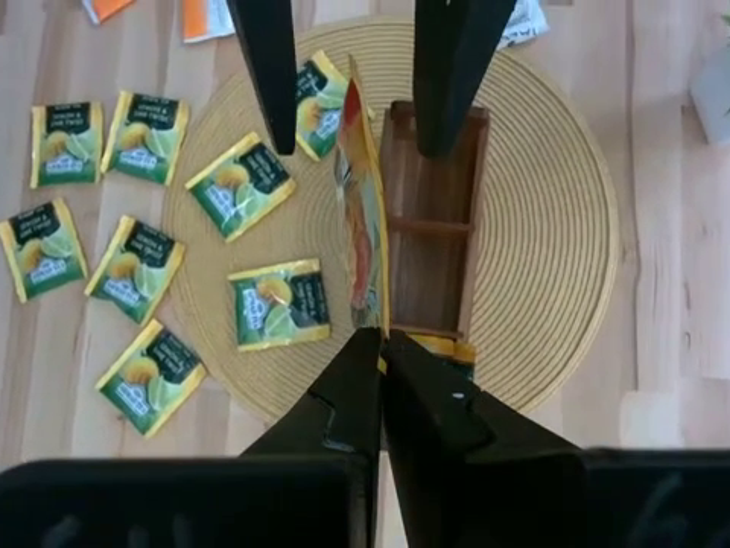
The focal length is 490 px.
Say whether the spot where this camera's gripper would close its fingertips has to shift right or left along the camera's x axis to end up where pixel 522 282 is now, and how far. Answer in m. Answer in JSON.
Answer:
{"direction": "right", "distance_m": 0.120}

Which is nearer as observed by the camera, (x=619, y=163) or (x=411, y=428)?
(x=411, y=428)

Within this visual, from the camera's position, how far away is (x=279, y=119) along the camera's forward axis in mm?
105

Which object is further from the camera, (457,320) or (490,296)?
(490,296)

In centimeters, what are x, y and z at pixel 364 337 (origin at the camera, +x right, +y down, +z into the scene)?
(0.0, 1.3, 10.1)

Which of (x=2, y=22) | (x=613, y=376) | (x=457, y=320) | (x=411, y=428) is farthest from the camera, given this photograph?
(x=2, y=22)

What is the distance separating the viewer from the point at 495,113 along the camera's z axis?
0.415m

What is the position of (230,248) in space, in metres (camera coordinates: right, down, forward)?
(-0.114, -0.021, 0.412)

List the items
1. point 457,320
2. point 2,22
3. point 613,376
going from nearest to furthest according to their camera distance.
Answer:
1. point 457,320
2. point 613,376
3. point 2,22

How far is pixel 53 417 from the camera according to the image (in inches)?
15.96

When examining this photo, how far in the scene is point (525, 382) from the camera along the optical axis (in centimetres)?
39.4

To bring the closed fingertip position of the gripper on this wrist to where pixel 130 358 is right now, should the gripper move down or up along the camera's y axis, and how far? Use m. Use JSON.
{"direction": "down", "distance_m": 0.053}

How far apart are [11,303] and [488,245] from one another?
0.413 meters

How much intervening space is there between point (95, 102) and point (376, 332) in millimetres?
439

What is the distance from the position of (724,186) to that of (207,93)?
0.434 m

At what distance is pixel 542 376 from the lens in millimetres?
393

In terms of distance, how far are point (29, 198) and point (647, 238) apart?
52.5cm

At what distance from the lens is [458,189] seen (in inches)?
15.70

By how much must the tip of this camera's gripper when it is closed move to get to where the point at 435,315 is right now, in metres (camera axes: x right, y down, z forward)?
(0.050, 0.015, 0.284)

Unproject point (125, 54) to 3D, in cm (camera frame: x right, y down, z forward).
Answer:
(-21.7, -19.9, 43.3)

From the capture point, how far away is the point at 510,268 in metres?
0.402

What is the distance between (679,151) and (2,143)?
0.584 metres

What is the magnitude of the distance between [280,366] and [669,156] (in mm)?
358

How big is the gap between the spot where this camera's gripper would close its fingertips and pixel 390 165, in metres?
0.306

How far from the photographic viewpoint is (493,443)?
62mm

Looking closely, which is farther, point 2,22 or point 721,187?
point 2,22

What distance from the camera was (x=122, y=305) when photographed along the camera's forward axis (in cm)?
40.5
